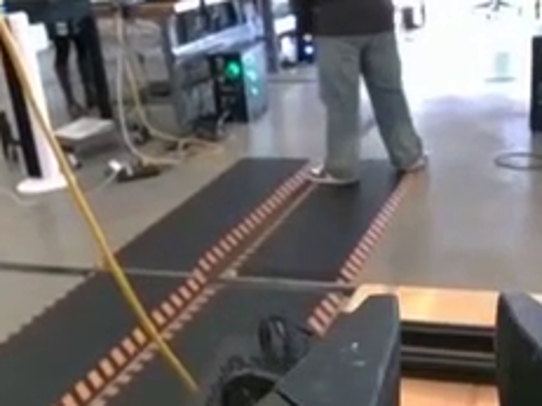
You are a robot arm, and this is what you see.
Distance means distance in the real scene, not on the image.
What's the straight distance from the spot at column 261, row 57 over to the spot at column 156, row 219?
7.4 feet.
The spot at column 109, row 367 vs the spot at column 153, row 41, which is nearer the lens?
The spot at column 109, row 367.
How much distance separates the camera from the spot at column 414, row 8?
17.8 feet.
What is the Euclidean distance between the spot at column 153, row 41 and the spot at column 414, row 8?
6.1 feet.
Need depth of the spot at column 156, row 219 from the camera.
11.8 feet.
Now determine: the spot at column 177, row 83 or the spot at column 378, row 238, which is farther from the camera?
The spot at column 177, row 83.
